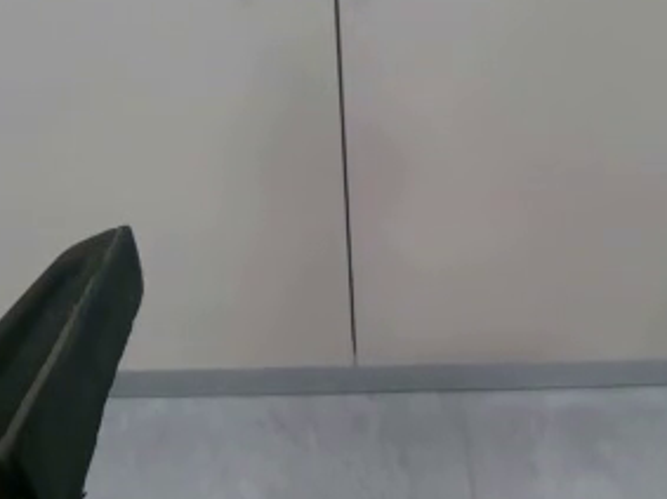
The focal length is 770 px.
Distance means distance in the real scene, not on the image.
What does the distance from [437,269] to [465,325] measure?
94 millimetres

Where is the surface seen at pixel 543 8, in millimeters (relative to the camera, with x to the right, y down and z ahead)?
(158, -181, 572)

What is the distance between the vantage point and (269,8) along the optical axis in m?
0.577

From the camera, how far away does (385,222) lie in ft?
2.345

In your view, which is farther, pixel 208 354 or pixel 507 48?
pixel 208 354

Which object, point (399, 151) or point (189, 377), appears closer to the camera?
point (399, 151)

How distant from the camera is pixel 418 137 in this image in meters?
0.651

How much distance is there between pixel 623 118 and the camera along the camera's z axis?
63.7 centimetres

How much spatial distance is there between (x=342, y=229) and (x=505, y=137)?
6.84 inches

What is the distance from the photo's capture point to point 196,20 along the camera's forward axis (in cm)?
58.3

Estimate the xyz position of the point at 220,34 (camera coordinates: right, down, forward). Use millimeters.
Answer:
(-84, -163, 590)

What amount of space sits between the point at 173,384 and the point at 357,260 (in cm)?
33.9

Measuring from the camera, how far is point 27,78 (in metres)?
0.616

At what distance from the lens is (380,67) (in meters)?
0.608

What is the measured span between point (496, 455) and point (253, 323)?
1.100ft

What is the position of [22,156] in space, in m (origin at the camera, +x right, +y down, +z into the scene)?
(-0.263, -0.079, 0.665)

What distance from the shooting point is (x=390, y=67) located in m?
0.608

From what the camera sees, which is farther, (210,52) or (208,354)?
(208,354)

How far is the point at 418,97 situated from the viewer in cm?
62.5

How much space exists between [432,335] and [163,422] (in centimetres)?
36.3

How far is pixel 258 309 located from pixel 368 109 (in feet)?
0.868
